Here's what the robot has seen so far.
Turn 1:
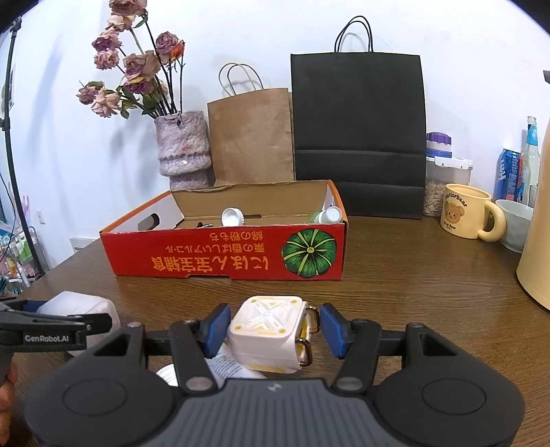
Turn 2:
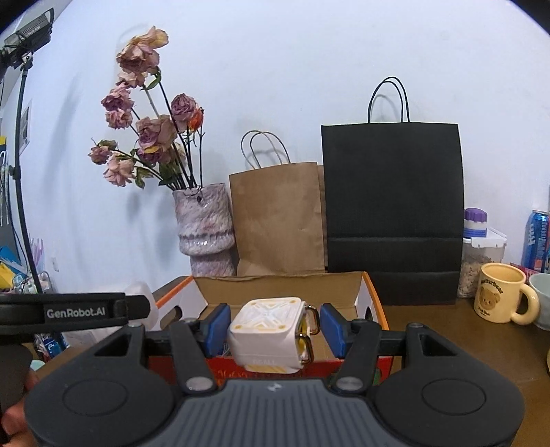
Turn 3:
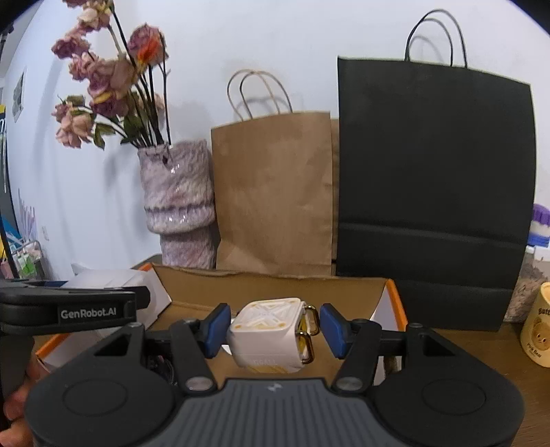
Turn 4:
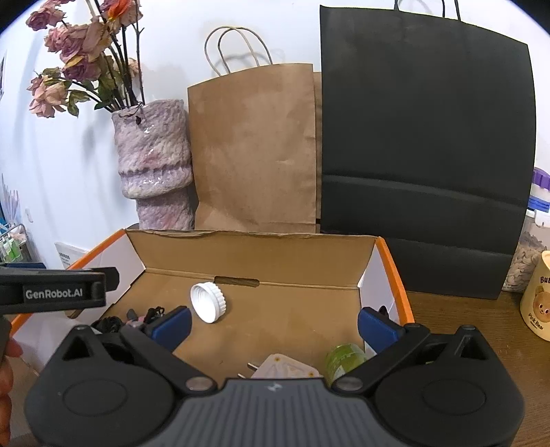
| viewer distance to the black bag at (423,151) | 21.4 centimeters |
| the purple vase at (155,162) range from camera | 33.5 centimeters |
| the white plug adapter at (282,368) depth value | 16.5 centimeters |
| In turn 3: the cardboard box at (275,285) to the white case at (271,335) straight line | 19.4 centimeters |
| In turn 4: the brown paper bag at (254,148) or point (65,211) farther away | Point (65,211) |
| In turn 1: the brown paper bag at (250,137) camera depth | 52.2 centimeters |
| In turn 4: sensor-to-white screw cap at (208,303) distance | 24.3 centimeters |
